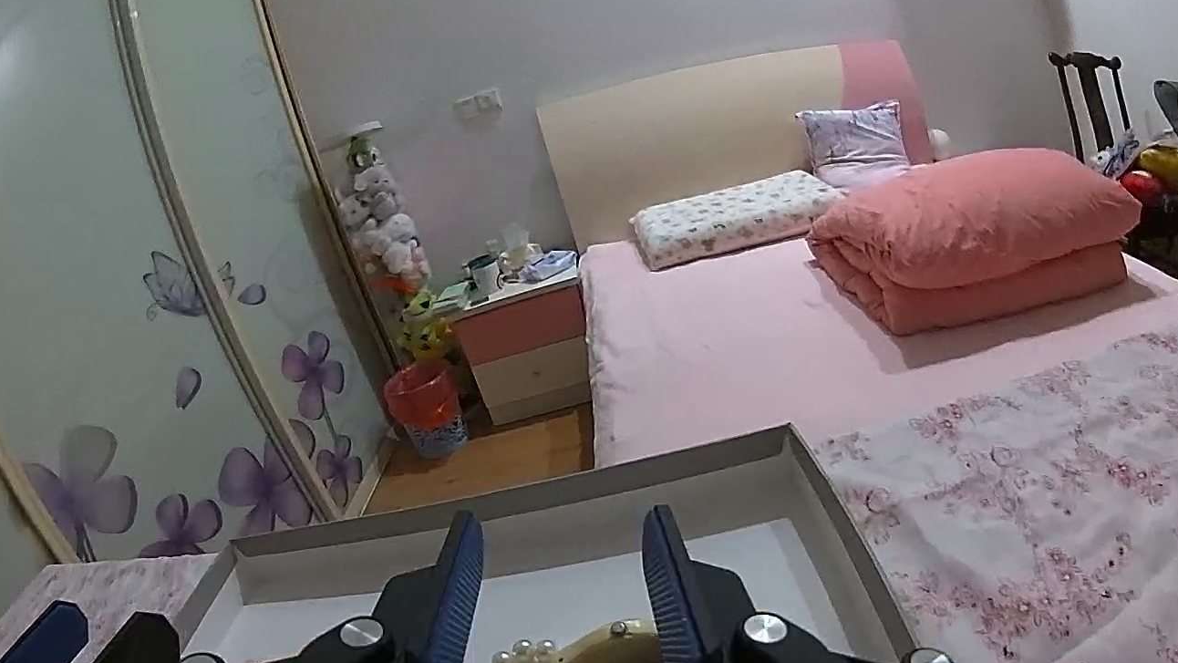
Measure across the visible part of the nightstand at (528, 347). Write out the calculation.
Actual span ≈ 45.5 cm
Edge pixels: (511, 284), (545, 411)
Apparent span = √((545 − 511)² + (411 − 284)²) = 131 px
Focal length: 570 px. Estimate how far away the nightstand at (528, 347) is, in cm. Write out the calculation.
Distance = focal length × actual span / apparent span = 570 × 45.5 / 131 = 198.0 cm
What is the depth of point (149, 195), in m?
1.089
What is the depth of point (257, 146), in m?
1.585
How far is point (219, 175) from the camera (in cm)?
136.0
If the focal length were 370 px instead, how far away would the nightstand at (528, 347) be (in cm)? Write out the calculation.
Distance = focal length × actual span / apparent span = 370 × 45.5 / 131 = 128.5 cm
